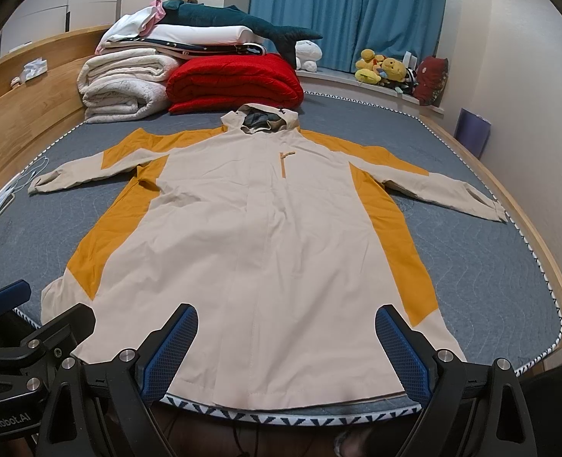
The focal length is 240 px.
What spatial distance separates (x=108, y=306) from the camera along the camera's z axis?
0.255m

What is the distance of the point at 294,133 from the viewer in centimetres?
68.1

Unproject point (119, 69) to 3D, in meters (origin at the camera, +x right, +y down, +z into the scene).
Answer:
(-0.783, -0.778, 0.753)

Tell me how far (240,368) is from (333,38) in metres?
2.223

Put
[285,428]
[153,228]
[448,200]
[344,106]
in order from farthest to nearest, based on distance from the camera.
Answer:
[344,106] → [448,200] → [153,228] → [285,428]

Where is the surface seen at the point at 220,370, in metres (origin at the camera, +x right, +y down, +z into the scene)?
(-0.067, 0.153, 0.219)

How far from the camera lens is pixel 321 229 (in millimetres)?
393

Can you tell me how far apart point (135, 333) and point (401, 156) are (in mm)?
856

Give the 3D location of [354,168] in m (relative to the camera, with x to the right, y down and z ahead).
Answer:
(0.187, -0.154, 0.574)

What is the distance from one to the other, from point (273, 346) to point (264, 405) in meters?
0.070

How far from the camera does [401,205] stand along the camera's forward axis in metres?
0.502

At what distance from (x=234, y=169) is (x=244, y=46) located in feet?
2.355

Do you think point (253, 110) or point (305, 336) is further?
point (253, 110)

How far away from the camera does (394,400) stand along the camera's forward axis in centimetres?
20.4

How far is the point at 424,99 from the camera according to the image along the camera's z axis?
1.148 metres

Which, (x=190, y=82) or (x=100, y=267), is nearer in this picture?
(x=100, y=267)

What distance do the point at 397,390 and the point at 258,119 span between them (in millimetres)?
769

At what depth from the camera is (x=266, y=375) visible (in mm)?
221

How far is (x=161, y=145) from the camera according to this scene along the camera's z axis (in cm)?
61.5

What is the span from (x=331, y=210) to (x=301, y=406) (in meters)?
0.334

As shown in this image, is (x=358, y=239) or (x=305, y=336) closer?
(x=305, y=336)

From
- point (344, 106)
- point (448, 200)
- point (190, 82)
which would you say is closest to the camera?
point (448, 200)

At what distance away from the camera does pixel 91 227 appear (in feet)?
1.258
